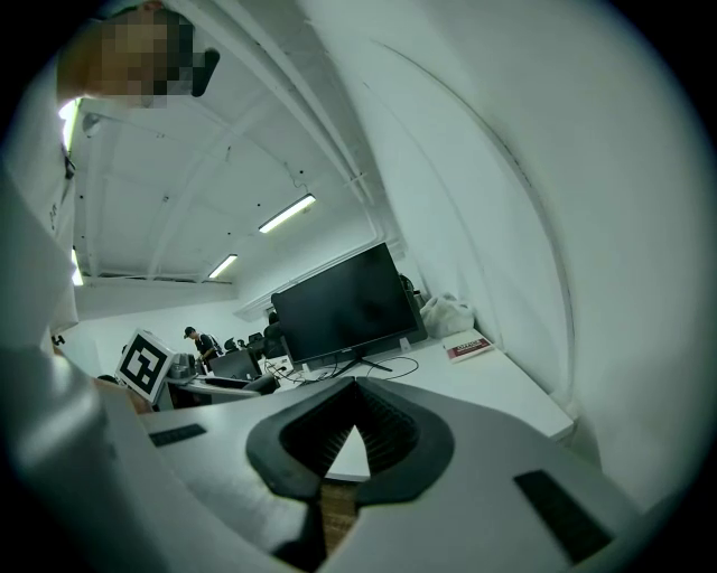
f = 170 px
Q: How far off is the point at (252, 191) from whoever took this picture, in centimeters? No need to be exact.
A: The depth is 223 centimeters.
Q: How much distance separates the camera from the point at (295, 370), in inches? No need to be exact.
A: It's about 36 inches away.
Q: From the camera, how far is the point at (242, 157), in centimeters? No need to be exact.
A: It's about 161 centimeters away.
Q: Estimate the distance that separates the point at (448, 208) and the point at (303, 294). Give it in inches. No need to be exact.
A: The distance is about 26 inches.
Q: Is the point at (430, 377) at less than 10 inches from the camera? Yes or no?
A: no
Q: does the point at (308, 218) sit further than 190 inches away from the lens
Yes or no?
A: no
